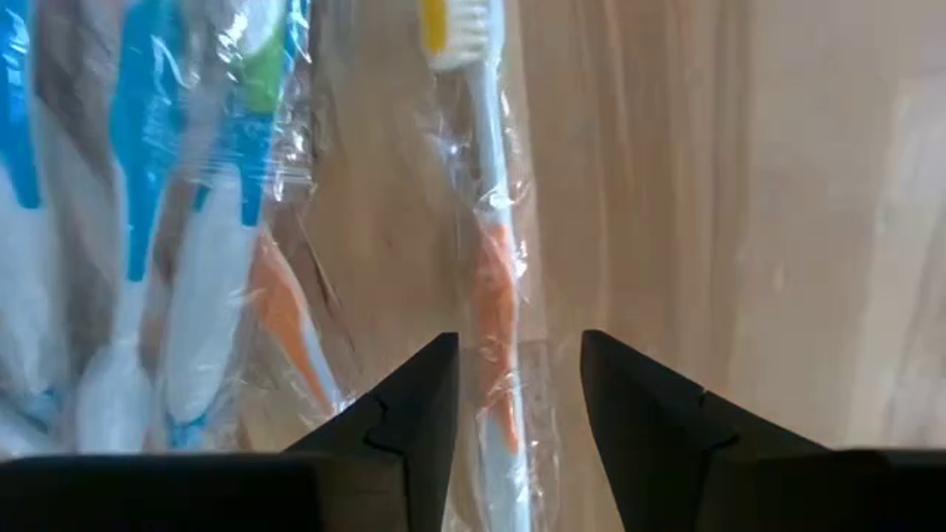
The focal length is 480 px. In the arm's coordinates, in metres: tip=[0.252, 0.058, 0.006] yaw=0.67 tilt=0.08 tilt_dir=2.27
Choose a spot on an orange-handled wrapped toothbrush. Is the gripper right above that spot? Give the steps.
Orange-handled wrapped toothbrush: pixel (492, 281)
Going straight down, the gripper lands at: (522, 319)
Gap right in the picture ≈ -0.008 m
Gap up in the picture ≈ 0.010 m
Picture right, in the arm's axes = (cos(yaw), sin(yaw)) = (cos(0.67), sin(0.67)) = (0.784, 0.621)
Picture up, in the arm's axes = (-sin(yaw), cos(yaw)) = (-0.621, 0.784)
Move = gap right × picture right + gap up × picture up = -0.008 × (0.784, 0.621) + 0.010 × (-0.621, 0.784) = (-0.012, 0.003) m
Goal = tip + move = (0.252, 0.058) + (-0.012, 0.003) = (0.240, 0.061) m
Length of the move = √((-0.012)² + 0.003²) = 0.012 m
Lined up (within 0.02 m)? 0.012 < 0.02, so yes
